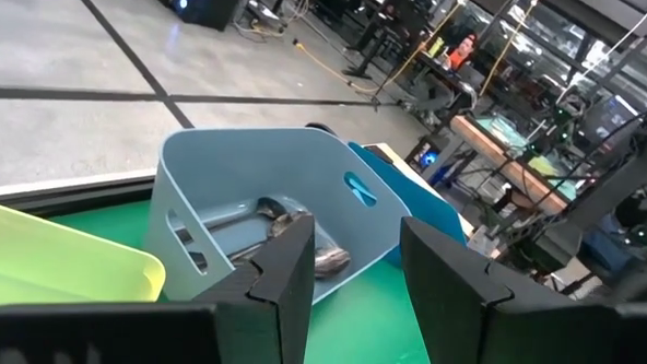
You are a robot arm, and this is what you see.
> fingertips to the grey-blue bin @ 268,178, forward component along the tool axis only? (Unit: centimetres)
Something like 33.0 cm.
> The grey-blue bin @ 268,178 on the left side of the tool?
Yes
